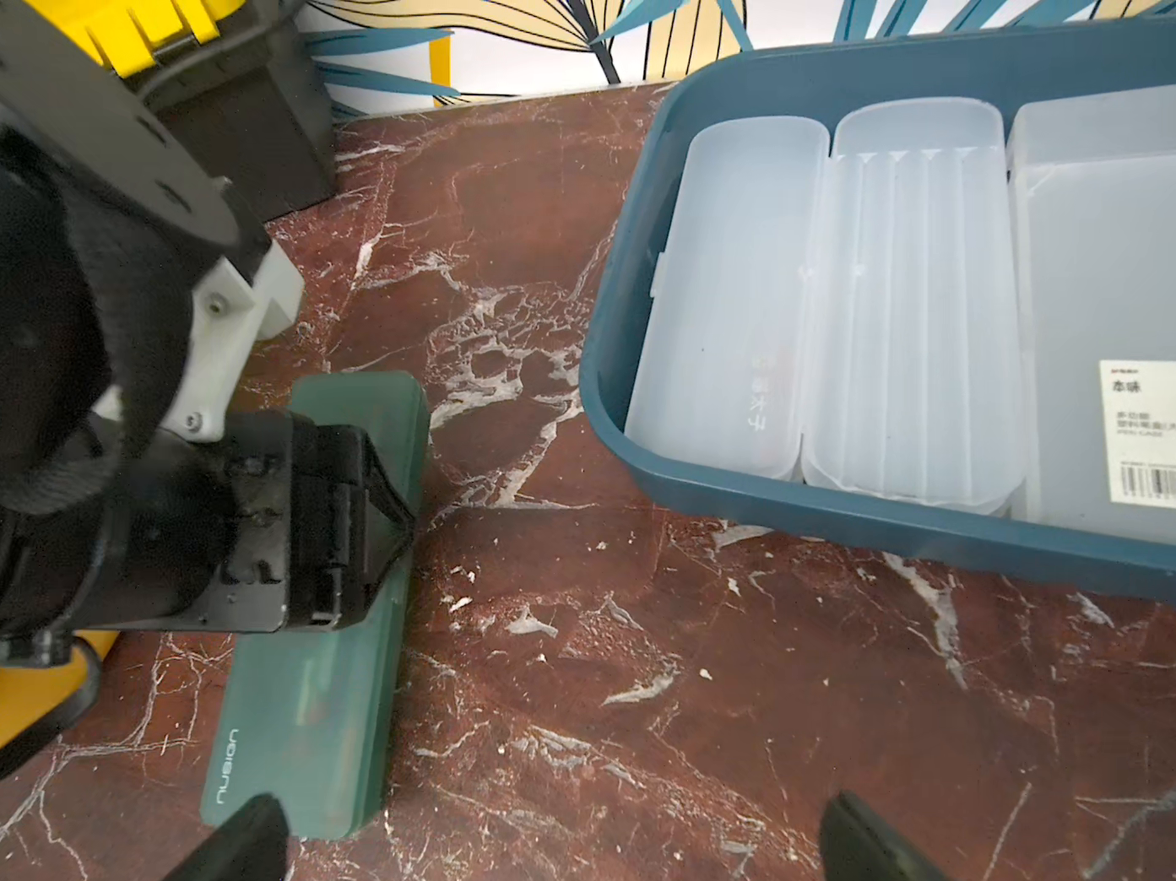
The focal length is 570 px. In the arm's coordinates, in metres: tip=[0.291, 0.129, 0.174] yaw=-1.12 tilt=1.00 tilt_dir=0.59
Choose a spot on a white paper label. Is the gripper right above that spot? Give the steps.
White paper label: pixel (1167, 413)
Spot straight below the gripper: (635, 838)
Error right in the picture ~ 0.198 m
Error up in the picture ~ 0.120 m
Picture right, in the arm's axes = (cos(yaw), sin(yaw)) = (cos(-1.12), sin(-1.12)) = (0.436, -0.900)
Picture up, in the arm's axes = (-sin(yaw), cos(yaw)) = (0.900, 0.436)
Move = error right * picture right + error up * picture up = 0.198 * (0.436, -0.900) + 0.120 * (0.900, 0.436) = (0.194, -0.126) m
Goal = tip + move = (0.291, 0.129) + (0.194, -0.126) = (0.485, 0.003) m
Length of the move = sqrt(0.194**2 + (-0.126)**2) = 0.231 m
Lined up (within 0.02 m)? 0.231 >= 0.02, so no
